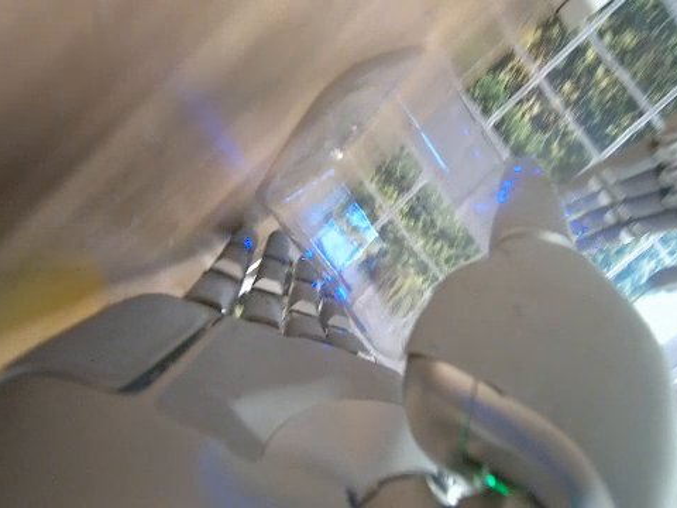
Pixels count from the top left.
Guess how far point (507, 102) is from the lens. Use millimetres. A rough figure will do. approximately 626 mm
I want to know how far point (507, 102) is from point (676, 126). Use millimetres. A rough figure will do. approximately 466 mm
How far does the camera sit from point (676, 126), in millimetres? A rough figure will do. approximately 215 mm
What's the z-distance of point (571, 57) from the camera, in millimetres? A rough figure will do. approximately 604 mm
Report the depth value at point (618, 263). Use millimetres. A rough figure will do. approximately 631 mm
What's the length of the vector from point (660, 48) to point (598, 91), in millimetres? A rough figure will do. approximately 130 mm
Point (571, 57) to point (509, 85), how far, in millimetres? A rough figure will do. approximately 127 mm
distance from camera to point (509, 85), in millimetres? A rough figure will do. approximately 623 mm
